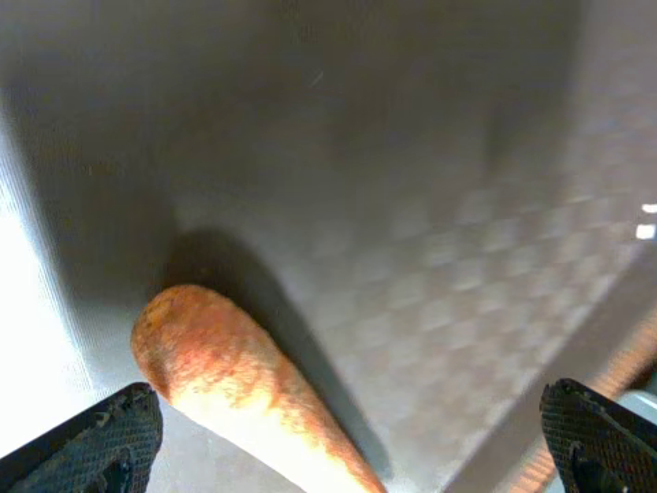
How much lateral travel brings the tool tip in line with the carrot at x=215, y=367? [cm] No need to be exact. Left by 3 centimeters
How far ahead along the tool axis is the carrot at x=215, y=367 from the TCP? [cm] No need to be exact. 1 centimeter
